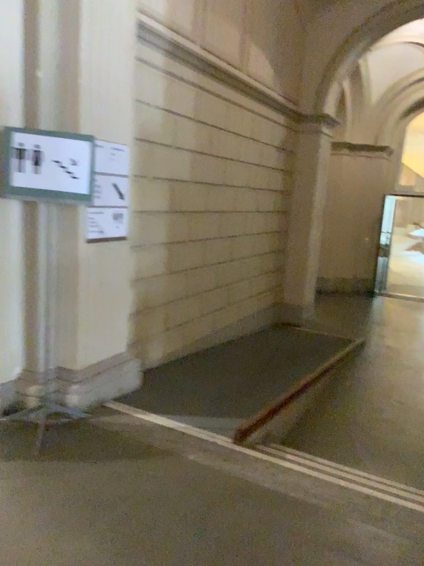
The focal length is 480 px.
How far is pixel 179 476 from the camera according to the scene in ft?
8.63

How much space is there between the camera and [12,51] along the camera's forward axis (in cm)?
286

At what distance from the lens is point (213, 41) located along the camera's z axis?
4.70 meters

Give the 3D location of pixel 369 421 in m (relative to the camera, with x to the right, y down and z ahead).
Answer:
(1.41, 1.24, 4.35)

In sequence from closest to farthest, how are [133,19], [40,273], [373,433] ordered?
[40,273], [133,19], [373,433]

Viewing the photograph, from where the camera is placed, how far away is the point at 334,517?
93.4 inches

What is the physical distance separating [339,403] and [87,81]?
3530 mm

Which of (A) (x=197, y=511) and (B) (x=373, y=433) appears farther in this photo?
(B) (x=373, y=433)

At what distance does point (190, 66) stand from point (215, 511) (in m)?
3.68

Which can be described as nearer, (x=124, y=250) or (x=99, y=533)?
(x=99, y=533)

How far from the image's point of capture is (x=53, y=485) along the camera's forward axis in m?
2.48

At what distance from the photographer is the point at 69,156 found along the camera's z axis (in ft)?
9.13

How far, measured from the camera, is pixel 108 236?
342 centimetres

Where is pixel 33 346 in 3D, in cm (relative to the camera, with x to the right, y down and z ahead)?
(-119, 42, 324)

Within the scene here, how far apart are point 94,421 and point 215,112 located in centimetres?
323

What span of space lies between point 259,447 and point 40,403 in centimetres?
144

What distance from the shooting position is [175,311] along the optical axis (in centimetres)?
467

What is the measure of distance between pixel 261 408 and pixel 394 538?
5.02 ft

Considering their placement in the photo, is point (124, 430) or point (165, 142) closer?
point (124, 430)

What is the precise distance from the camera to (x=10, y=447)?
9.23 feet

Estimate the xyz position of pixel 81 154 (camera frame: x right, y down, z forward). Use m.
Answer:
(-0.76, -0.75, 2.80)

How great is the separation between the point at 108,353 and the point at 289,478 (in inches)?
64.2

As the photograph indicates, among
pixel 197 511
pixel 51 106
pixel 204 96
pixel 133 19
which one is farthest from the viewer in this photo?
pixel 204 96
